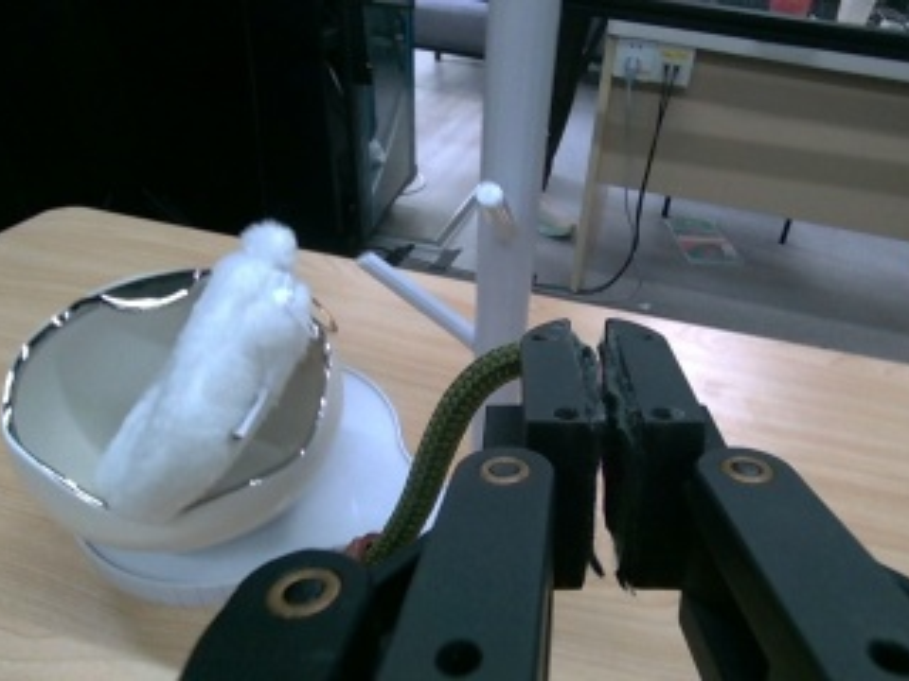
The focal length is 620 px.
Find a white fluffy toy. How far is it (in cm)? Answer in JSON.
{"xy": [211, 395], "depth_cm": 21.8}
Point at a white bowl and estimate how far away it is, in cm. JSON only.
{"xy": [89, 361], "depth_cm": 29.3}
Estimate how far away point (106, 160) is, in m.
1.300
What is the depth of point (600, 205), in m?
1.651
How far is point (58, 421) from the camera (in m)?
0.286
